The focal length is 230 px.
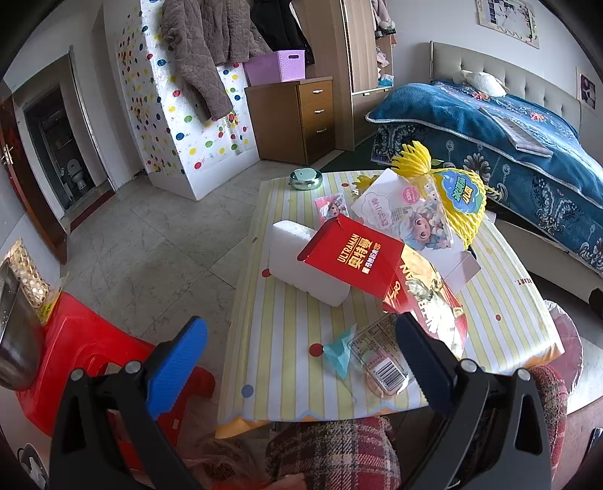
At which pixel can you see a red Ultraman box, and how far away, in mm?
[362, 260], 216 mm

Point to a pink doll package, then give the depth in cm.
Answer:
(400, 211), 23.7 cm

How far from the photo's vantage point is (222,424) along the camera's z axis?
189mm

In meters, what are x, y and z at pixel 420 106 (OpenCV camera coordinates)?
(0.310, -0.386, 0.455)

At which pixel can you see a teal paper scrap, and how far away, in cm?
(339, 351), 21.6 cm

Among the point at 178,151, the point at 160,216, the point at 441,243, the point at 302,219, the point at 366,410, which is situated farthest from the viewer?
the point at 160,216

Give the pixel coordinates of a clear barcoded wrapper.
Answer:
[381, 358]

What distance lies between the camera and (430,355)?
7.3 cm

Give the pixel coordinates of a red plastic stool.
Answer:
(87, 354)

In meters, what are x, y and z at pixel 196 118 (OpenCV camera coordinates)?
(-0.619, -0.802, 1.103)

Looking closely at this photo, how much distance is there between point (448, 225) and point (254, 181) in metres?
1.380

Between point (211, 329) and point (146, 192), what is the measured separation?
66.81 inches

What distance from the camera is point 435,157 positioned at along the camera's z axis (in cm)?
55.5

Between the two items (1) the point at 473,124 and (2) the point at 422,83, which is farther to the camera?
(2) the point at 422,83

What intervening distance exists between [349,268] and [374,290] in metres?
0.031

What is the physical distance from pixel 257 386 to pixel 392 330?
0.152 meters

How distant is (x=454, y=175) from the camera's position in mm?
239

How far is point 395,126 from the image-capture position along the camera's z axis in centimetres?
57.3

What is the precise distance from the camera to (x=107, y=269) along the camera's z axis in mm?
1050

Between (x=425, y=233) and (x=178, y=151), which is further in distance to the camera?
(x=178, y=151)

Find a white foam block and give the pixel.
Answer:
(298, 264)

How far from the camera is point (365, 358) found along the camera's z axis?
20.9 cm

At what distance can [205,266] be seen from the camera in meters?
0.958
